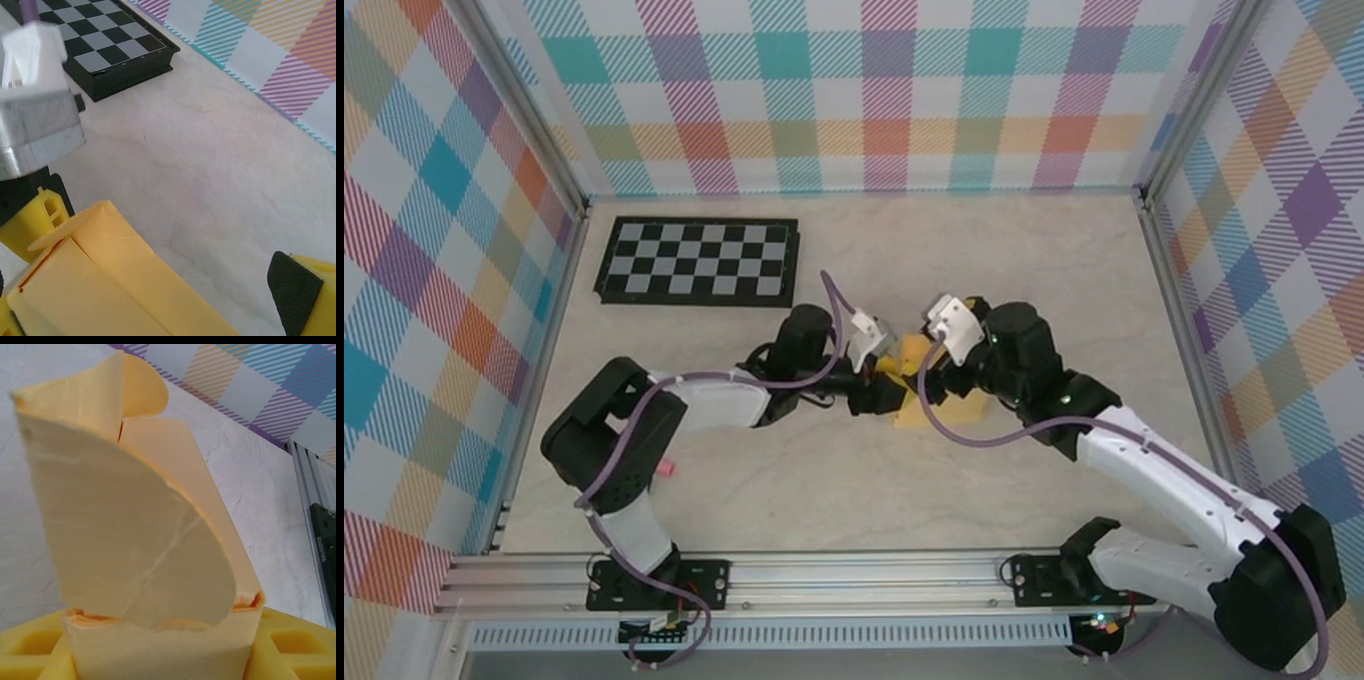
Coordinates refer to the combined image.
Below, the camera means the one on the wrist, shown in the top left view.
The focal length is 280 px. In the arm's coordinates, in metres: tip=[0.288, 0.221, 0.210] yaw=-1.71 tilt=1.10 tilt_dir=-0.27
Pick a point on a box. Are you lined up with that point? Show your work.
Box: pixel (113, 280)
Where the gripper would land if it went straight down: (108, 303)
Error right in the image ≈ 0.002 m
Error up in the image ≈ 0.011 m
Image right, in the arm's axes = (cos(yaw), sin(yaw)) = (cos(-1.71), sin(-1.71)) = (-0.139, -0.990)
Image up, in the arm's axes = (-sin(yaw), cos(yaw)) = (0.990, -0.139)
Move = error right × image right + error up × image up = 0.002 × (-0.139, -0.990) + 0.011 × (0.990, -0.139) = (0.011, -0.004) m
New position = tip + move = (0.288, 0.221) + (0.011, -0.004) = (0.299, 0.217) m
Length of the move = √(0.011² + (-0.004)²) = 0.012 m
Lined up (within 0.02 m)? 0.012 < 0.02, so yes
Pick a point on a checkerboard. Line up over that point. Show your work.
Checkerboard: pixel (99, 41)
Where the gripper would land if it went straight down: (108, 303)
Error right in the image ≈ -0.016 m
Error up in the image ≈ 0.394 m
Image right, in the arm's axes = (cos(yaw), sin(yaw)) = (cos(-1.71), sin(-1.71)) = (-0.139, -0.990)
Image up, in the arm's axes = (-sin(yaw), cos(yaw)) = (0.990, -0.139)
Move = error right × image right + error up × image up = -0.016 × (-0.139, -0.990) + 0.394 × (0.990, -0.139) = (0.392, -0.039) m
New position = tip + move = (0.288, 0.221) + (0.392, -0.039) = (0.680, 0.182) m
Length of the move = √(0.392² + (-0.039)²) = 0.394 m
Lined up before the move (within 0.02 m)? 0.394 ≥ 0.02, so no
